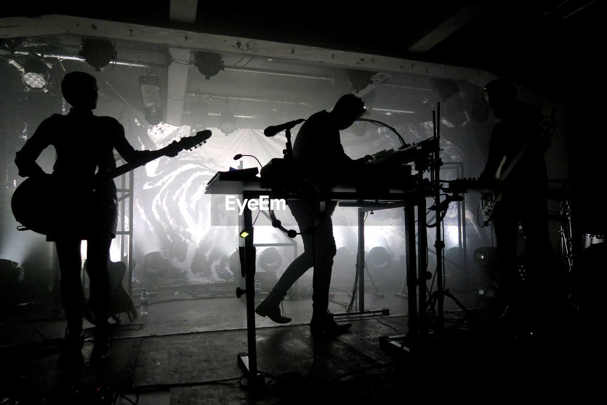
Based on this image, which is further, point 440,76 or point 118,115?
point 118,115

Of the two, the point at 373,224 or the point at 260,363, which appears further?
the point at 373,224

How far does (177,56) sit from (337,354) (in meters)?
4.75

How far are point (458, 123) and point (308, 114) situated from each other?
11.2 ft

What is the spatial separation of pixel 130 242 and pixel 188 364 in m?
3.03

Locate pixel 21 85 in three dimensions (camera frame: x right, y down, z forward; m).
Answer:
(-4.61, -1.92, 5.66)

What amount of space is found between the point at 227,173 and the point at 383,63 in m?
3.51

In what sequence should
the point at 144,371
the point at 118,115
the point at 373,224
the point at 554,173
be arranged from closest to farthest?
1. the point at 144,371
2. the point at 554,173
3. the point at 118,115
4. the point at 373,224

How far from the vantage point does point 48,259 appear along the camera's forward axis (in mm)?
5389

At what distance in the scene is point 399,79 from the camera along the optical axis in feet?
23.4

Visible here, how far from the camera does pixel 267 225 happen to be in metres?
8.02

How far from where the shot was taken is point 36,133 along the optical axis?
223 cm

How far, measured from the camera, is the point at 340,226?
8.78m

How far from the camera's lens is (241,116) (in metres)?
8.59

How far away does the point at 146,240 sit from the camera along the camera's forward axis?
734 centimetres

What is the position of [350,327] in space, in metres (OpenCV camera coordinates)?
(0.39, 1.03, 2.86)

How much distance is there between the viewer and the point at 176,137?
26.9 feet

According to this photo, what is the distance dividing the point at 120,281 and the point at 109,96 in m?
4.96

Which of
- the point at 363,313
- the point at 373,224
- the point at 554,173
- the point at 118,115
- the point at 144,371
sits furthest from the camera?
the point at 373,224

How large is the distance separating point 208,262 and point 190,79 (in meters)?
3.85

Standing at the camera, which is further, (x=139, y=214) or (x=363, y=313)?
(x=139, y=214)

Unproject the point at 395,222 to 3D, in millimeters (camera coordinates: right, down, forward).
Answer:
(2201, 467, 8254)

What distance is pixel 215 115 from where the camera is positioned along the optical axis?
838 cm
